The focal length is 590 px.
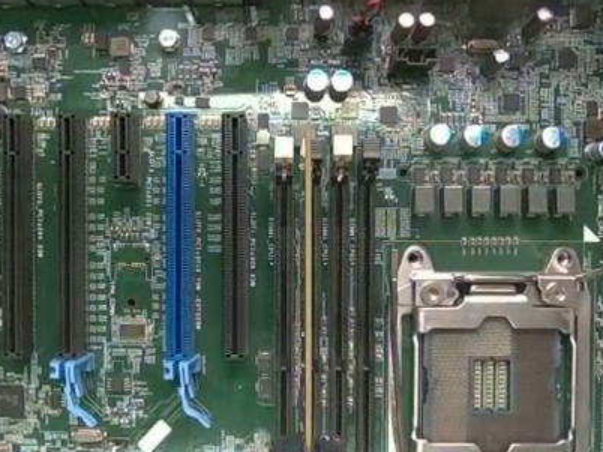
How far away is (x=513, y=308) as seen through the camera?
22.0cm

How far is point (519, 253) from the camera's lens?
0.737 ft

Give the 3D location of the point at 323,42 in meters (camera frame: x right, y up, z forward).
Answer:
(0.008, 0.069, 0.227)

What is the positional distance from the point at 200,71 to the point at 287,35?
35mm

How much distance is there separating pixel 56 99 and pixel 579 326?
21.5 centimetres

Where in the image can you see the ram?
[306,311]

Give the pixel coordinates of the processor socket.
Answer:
[491, 383]

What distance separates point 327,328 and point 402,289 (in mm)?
32

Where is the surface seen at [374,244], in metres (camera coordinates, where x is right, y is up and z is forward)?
(0.027, -0.007, 0.221)

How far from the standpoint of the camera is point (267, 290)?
0.22m

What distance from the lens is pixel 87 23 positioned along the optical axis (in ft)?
0.74

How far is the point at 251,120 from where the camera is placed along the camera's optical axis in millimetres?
224

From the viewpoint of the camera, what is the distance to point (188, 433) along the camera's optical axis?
21.9cm

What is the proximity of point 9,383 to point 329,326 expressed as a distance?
12.4 cm

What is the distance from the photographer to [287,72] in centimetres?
22.6

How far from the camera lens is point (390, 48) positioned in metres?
0.23
